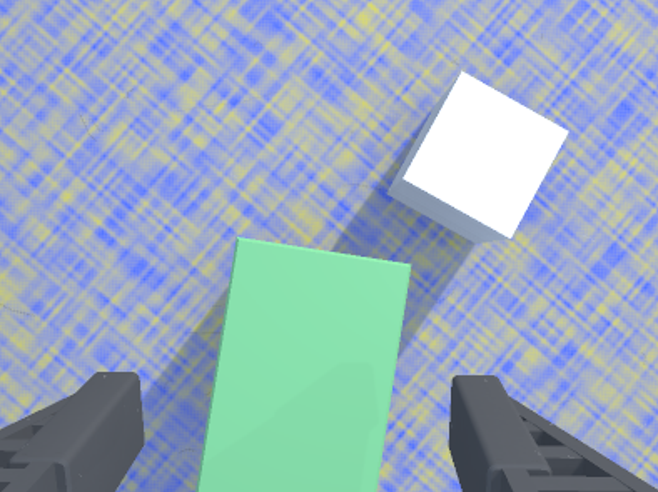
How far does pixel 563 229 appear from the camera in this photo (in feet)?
0.775

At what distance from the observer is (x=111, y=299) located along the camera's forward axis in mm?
229

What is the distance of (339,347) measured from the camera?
15.9cm

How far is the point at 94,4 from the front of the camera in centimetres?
23.3

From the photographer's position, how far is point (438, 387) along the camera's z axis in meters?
0.232

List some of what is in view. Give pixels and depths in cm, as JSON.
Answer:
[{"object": "cube", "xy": [478, 162], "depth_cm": 19.5}, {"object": "block", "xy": [301, 389], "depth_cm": 15.9}]

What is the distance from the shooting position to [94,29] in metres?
0.232

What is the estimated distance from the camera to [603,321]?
23.6 centimetres

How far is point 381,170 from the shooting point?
0.234 meters
